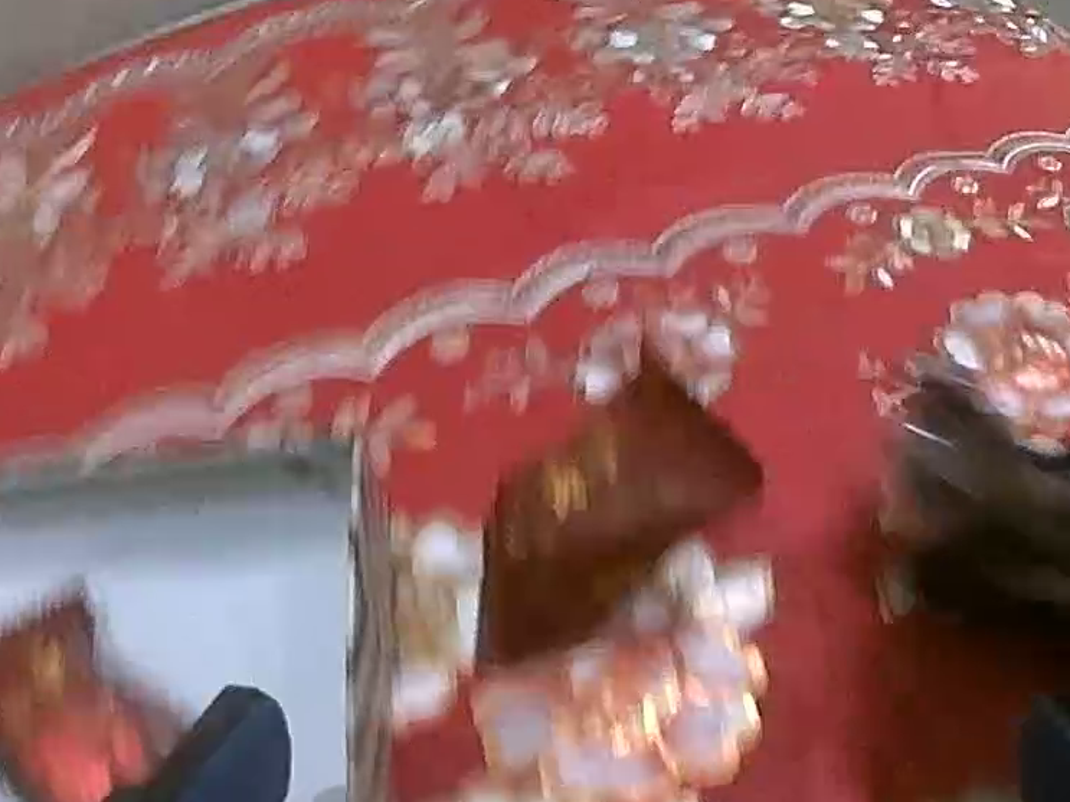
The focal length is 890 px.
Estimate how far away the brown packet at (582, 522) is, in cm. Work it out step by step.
Real size ≈ 3.6 cm
Opposite edges: (527, 460), (640, 587)
Apparent size = √((640 - 527)² + (587 - 460)²) = 170 px
Distance = focal length × real size / apparent size = 890 × 3.6 / 170 = 18.8 cm
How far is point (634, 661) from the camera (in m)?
0.197
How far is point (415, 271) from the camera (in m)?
0.279
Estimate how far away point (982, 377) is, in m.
0.254
